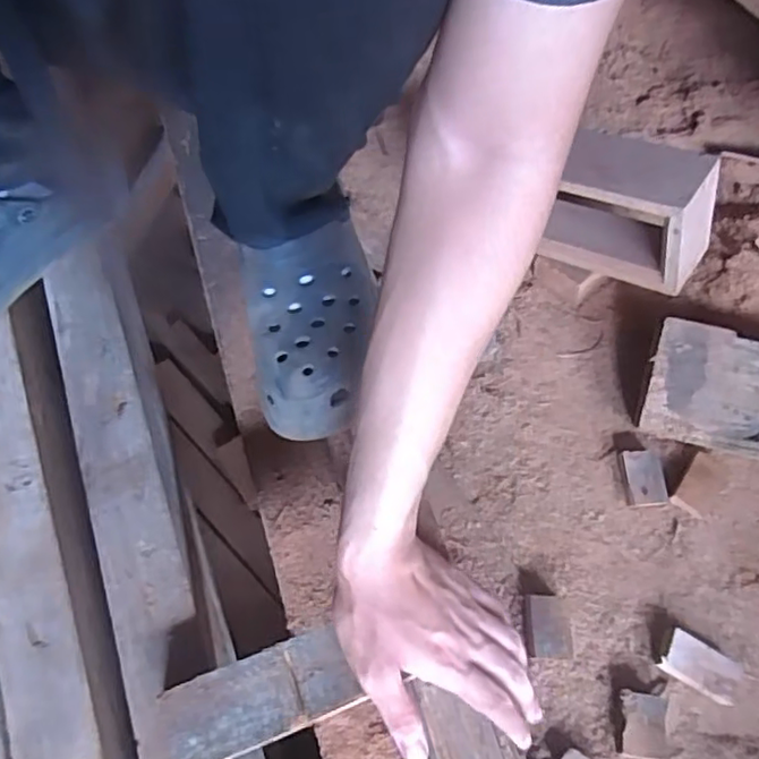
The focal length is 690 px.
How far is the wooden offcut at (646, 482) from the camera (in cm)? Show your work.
Opposite edges: (637, 451), (649, 506)
Real size ≈ 7.3 cm
Size in the image = √((649 - 637)² + (506 - 451)²) = 56 px
Depth = focal length · real size / size in the image = 690 · 7.3 / 56 = 89.9 cm
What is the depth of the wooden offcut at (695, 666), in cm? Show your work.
Opposite edges: (661, 656), (735, 698)
Real size ≈ 9.8 cm
Size in the image = √((735 - 661)² + (698 - 656)²) = 85 px
Depth = focal length · real size / size in the image = 690 · 9.8 / 85 = 79.6 cm
